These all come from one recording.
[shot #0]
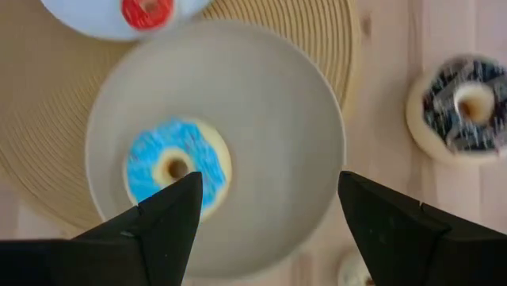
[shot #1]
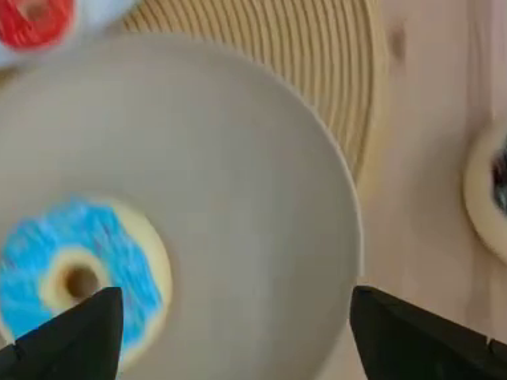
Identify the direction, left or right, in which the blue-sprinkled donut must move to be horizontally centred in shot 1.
right
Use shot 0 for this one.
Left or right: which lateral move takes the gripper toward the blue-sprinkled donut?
left
